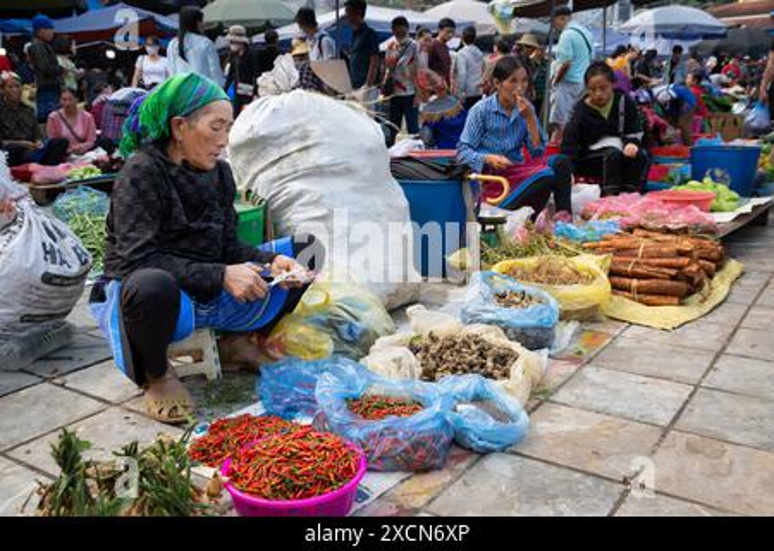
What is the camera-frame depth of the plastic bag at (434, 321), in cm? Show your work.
Opposite edges: (408, 323), (463, 324)
Actual size parallel to the image plane ≈ 26.3 cm
Size in the image = √((463 - 408)² + (324 - 323)²) = 55 px
Focal length ≈ 730 px
Distance = focal length × actual size / size in the image = 730 × 26.3 / 55 = 349.1 cm
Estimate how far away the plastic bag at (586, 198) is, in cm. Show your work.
Opposite edges: (580, 183), (580, 212)
Actual size parallel to the image plane ≈ 23.8 cm
Size in the image = 212 - 183 = 29 px
Distance = focal length × actual size / size in the image = 730 × 23.8 / 29 = 599.1 cm
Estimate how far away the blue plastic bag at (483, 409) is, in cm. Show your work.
Opposite edges: (446, 414), (527, 414)
Actual size parallel to the image plane ≈ 29.3 cm
Size in the image = 527 - 446 = 81 px
Distance = focal length × actual size / size in the image = 730 × 29.3 / 81 = 264.1 cm
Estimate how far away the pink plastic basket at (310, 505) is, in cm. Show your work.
Opposite edges: (235, 511), (366, 464)
Actual size parallel to the image plane ≈ 37.1 cm
Size in the image = √((366 - 235)² + (511 - 464)²) = 139 px
Distance = focal length × actual size / size in the image = 730 × 37.1 / 139 = 194.8 cm
